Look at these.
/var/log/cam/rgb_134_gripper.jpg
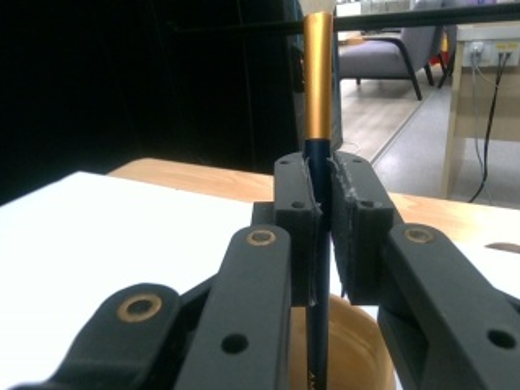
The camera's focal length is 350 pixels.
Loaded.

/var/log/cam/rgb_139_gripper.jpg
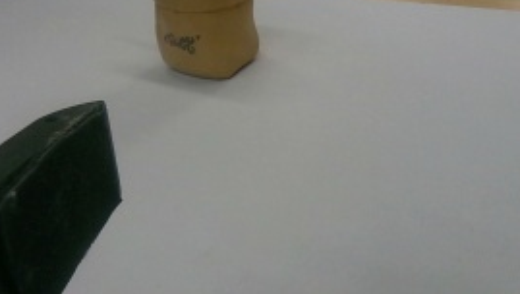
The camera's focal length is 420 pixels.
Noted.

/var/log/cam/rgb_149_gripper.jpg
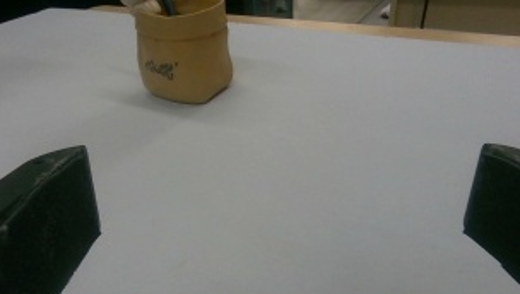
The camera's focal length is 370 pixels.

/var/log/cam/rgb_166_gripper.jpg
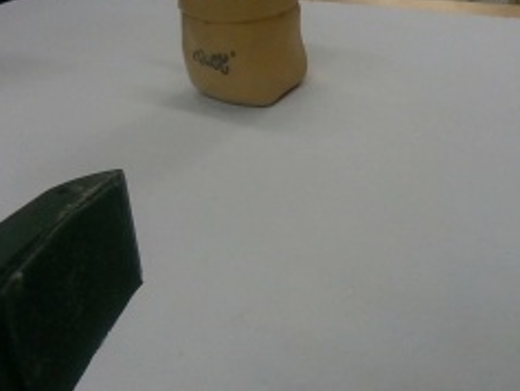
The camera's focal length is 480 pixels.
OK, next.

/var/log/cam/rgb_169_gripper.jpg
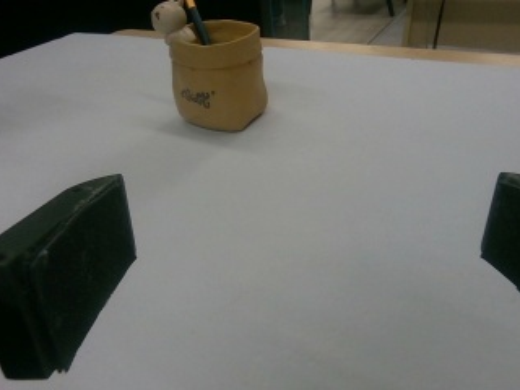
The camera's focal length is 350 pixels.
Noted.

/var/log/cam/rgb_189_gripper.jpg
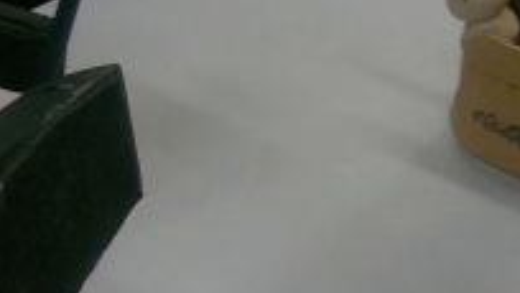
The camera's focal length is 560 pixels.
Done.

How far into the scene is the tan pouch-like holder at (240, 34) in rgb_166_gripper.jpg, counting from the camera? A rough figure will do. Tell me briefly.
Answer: Roughly 30 centimeters from the viewpoint.
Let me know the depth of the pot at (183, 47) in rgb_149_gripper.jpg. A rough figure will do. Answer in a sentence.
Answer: That's 30 centimeters.
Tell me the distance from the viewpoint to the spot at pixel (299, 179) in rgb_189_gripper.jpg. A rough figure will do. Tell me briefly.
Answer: Around 30 centimeters.
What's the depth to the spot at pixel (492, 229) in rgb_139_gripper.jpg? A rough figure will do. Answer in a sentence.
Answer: The camera is 19 centimeters from the spot at pixel (492, 229) in rgb_139_gripper.jpg.
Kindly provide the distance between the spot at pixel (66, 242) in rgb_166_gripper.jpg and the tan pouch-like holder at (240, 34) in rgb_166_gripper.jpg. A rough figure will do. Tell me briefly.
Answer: About 25 centimeters.
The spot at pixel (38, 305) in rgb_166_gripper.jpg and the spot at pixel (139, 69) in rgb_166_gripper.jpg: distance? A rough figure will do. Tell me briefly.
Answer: ~38 centimeters
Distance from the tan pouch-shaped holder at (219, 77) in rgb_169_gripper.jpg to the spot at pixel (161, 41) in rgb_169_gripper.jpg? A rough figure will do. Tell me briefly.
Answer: About 34 centimeters.
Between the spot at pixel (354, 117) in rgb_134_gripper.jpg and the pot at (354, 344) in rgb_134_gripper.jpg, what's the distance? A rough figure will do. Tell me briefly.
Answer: Best guess: 286 centimeters.
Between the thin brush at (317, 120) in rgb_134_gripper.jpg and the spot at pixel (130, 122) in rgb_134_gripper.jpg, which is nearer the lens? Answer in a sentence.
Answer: The thin brush at (317, 120) in rgb_134_gripper.jpg is closer.
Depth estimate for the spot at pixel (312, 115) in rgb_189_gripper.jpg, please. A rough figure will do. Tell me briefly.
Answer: 34 centimeters or so.
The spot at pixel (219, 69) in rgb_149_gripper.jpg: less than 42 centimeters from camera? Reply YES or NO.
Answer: YES
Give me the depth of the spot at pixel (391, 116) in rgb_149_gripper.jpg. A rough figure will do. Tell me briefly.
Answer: Looks like 29 centimeters.
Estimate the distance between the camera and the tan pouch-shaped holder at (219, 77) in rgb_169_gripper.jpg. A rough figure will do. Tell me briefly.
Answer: 29 centimeters or so.
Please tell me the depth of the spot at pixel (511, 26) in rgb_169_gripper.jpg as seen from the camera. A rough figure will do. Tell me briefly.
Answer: Roughly 125 centimeters.
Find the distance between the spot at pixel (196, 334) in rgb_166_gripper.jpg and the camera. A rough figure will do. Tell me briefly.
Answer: Estimated at 19 centimeters.
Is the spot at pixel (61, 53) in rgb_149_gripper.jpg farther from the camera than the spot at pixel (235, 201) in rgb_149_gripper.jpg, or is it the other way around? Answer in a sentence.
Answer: The spot at pixel (61, 53) in rgb_149_gripper.jpg is further away.
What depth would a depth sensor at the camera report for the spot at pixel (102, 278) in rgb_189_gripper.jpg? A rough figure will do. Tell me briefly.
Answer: Close to 29 centimeters.
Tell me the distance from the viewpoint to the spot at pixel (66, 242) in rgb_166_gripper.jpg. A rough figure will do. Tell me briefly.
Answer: Estimated at 7 centimeters.
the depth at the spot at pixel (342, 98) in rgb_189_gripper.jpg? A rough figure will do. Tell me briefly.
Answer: 34 centimeters.
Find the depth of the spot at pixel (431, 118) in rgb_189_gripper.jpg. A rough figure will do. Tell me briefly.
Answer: Looks like 31 centimeters.
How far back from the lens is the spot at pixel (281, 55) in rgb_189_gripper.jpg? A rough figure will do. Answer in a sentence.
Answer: The depth is 40 centimeters.
